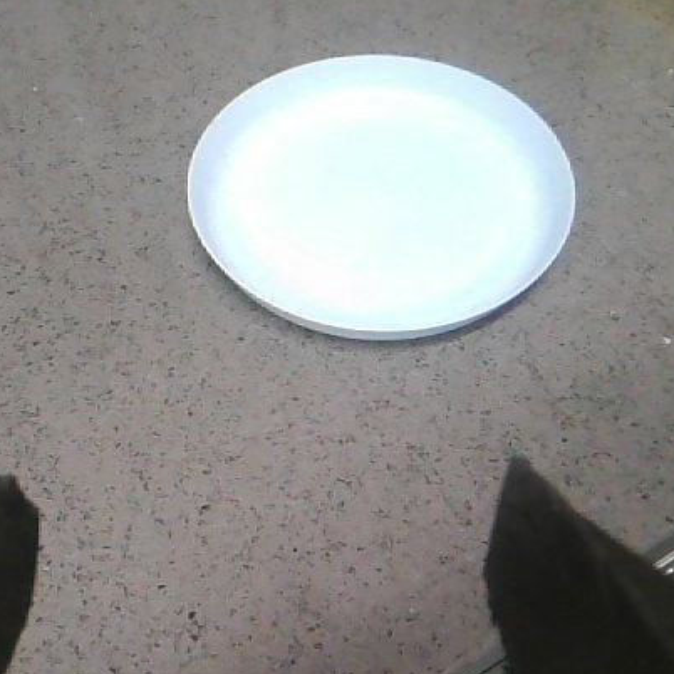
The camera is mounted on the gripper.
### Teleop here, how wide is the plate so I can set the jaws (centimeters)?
18.0 cm

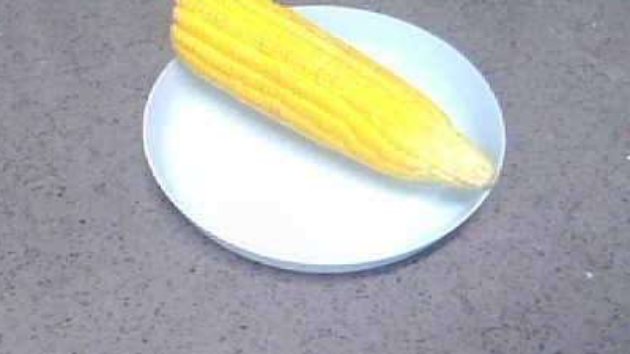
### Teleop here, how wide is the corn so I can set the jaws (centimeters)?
4.6 cm

